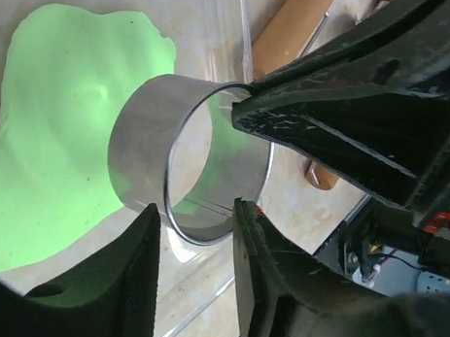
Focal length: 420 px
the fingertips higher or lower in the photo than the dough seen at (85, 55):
Lower.
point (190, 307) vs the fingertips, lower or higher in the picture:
Lower.
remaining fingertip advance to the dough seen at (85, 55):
9.4 cm.
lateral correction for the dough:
Left.
